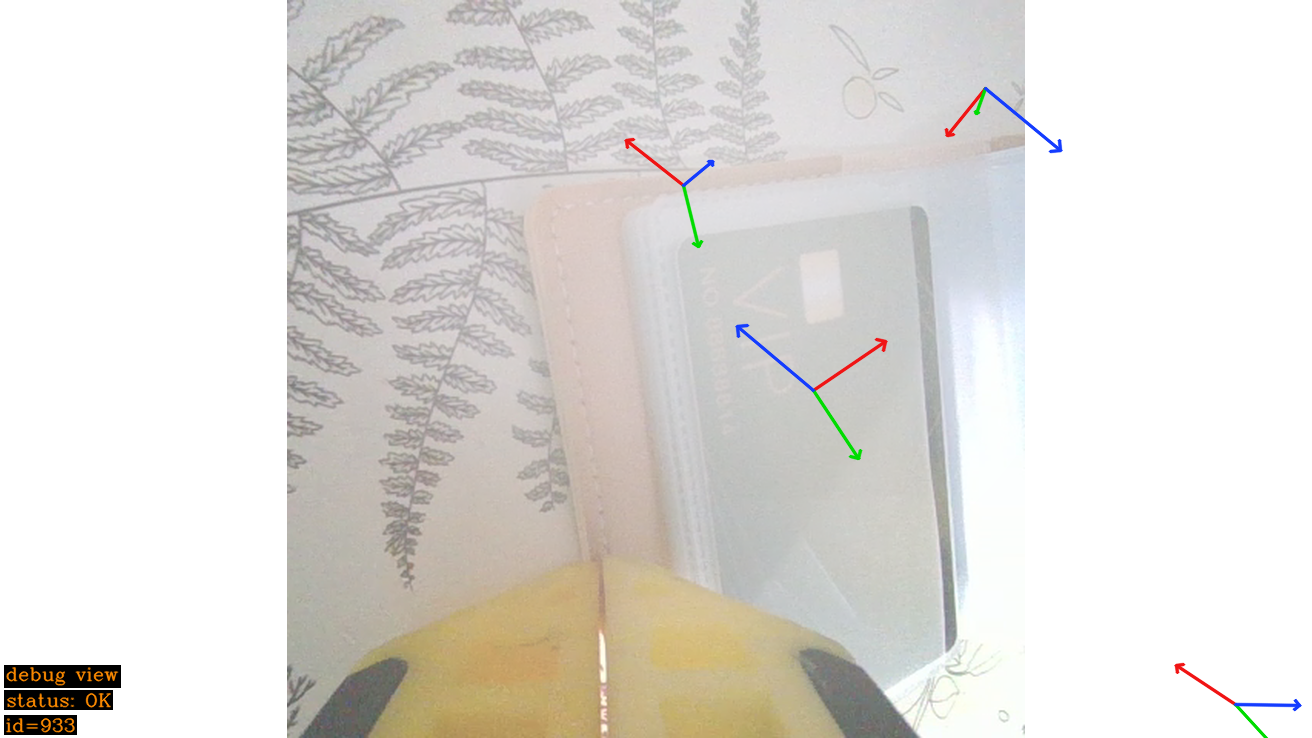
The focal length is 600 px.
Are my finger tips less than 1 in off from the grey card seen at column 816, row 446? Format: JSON {"value": false}
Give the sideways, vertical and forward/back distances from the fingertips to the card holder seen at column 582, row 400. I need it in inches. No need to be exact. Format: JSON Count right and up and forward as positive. {"right_in": 0, "up_in": 1, "forward_in": 0}
